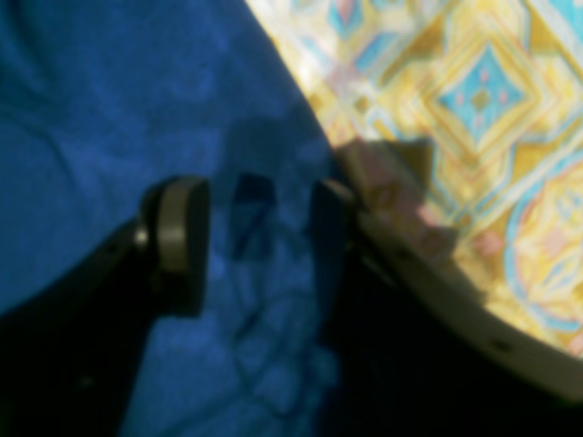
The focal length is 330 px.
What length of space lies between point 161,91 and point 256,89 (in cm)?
4.6

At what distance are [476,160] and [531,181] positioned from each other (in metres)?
0.03

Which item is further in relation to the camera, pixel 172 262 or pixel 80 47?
pixel 80 47

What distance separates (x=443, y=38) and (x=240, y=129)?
0.323ft

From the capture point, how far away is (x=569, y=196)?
0.17 meters

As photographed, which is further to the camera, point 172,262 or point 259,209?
point 259,209

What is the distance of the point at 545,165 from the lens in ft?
0.55

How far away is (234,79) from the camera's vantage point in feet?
0.51

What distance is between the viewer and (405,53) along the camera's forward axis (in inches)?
6.09

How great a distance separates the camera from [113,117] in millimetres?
156

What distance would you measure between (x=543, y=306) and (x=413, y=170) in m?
0.10

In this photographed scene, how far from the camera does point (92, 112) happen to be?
0.15m

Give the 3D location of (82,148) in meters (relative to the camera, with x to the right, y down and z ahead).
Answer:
(-0.106, -0.036, 0.158)

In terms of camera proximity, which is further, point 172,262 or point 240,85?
point 240,85

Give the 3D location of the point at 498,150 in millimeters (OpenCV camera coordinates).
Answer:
(95, -31, 165)

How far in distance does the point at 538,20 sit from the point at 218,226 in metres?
0.17

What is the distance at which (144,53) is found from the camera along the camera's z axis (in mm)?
151

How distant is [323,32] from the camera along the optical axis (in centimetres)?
15.2

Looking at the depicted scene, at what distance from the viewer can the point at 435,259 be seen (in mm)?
174

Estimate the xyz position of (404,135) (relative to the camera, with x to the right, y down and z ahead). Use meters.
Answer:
(0.052, -0.039, 0.162)

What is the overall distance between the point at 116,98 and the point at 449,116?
0.16 m
